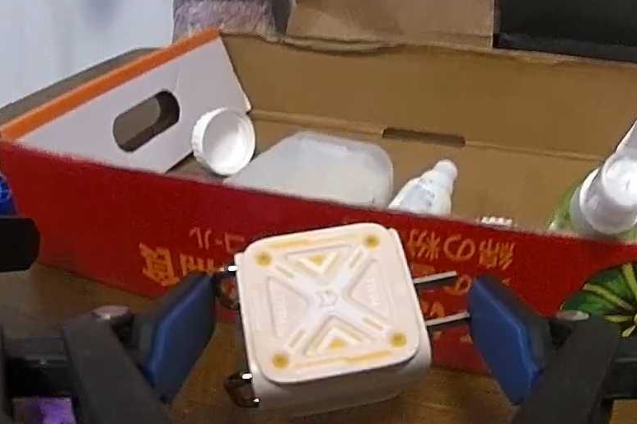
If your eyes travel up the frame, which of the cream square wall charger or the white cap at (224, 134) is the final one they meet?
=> the white cap
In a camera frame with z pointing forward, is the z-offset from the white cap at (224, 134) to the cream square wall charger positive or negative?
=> negative
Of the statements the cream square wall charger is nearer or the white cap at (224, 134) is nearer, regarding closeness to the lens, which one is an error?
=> the white cap is nearer
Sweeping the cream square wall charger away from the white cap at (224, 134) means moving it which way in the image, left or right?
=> right
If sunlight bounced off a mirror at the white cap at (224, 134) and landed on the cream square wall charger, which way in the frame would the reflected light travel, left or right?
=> right
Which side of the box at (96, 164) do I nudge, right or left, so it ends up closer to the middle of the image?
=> left
